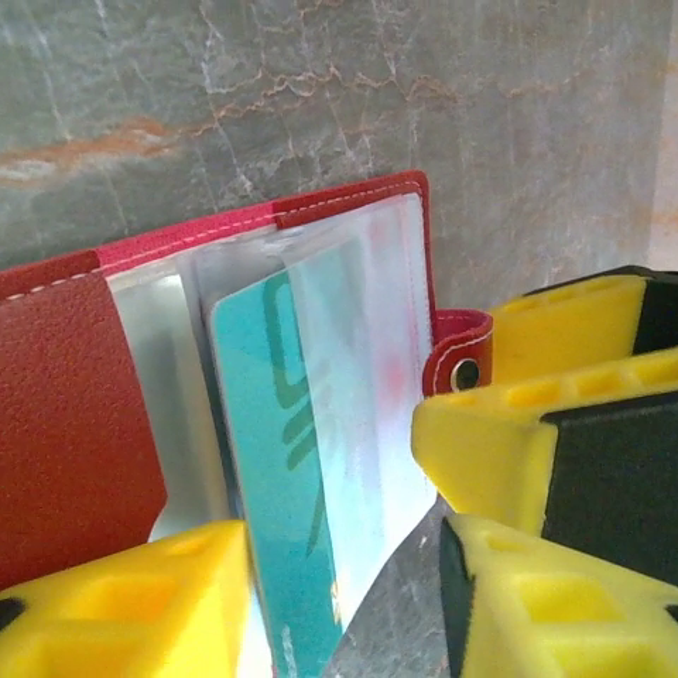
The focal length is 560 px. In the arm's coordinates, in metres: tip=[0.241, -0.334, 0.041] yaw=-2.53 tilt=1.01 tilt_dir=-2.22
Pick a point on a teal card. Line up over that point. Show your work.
Teal card: at (281, 466)
Spot straight below the gripper: (270, 519)
Gap right in the image ≈ 0.004 m
Gap up in the image ≈ 0.008 m
Image right, in the arm's axes = (cos(yaw), sin(yaw)) = (cos(-2.53), sin(-2.53)) = (-0.819, -0.574)
Image up, in the arm's axes = (-sin(yaw), cos(yaw)) = (0.574, -0.819)
Move = gap right × image right + gap up × image up = 0.004 × (-0.819, -0.574) + 0.008 × (0.574, -0.819) = (0.001, -0.009) m
Target = tip + move = (0.241, -0.334) + (0.001, -0.009) = (0.242, -0.343) m
Distance to move = √(0.001² + (-0.009)²) = 0.009 m
Lined up before the move (within 0.02 m)? 0.009 < 0.02, so yes
